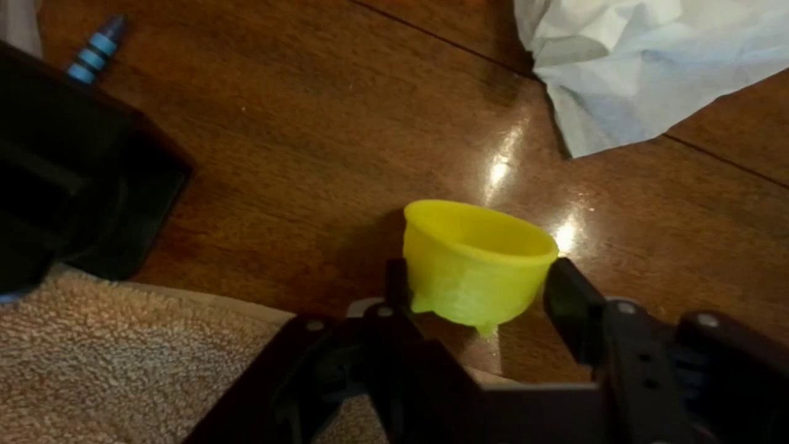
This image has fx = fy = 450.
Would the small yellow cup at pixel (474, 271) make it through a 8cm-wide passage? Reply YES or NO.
YES.
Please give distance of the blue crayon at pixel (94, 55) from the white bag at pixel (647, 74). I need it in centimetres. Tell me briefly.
~23.4cm
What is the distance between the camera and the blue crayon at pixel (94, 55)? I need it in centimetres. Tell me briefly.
The depth is 17.2cm.
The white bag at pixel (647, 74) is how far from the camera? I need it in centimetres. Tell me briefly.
Around 21.0cm.
